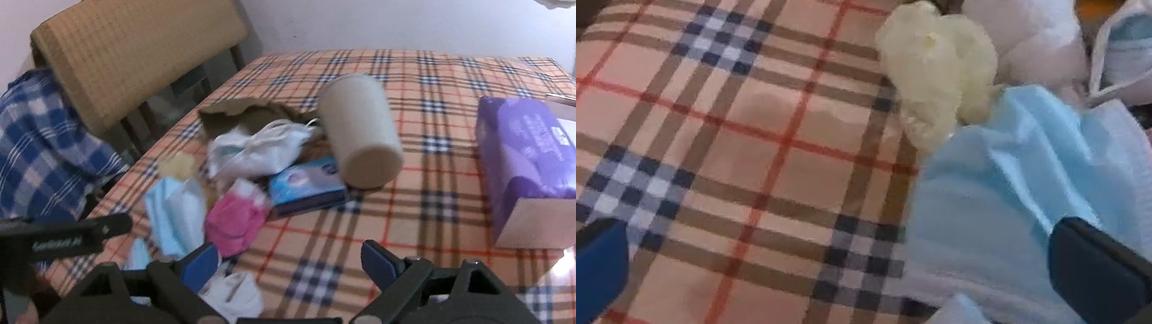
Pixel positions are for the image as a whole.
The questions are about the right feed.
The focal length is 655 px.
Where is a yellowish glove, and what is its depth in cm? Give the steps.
Pixel: (940, 64)
Endpoints: (894, 87), (996, 52)
Apparent size = √((996 - 894)² + (87 - 52)²) = 108 px
True size ≈ 4.2 cm
Distance = focal length × true size / apparent size = 655 × 4.2 / 108 = 25.5 cm
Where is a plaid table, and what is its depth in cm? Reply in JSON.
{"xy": [756, 74], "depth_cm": 31.1}
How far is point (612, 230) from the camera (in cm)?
12.7
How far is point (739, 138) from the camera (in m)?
0.285
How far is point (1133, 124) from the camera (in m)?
0.194
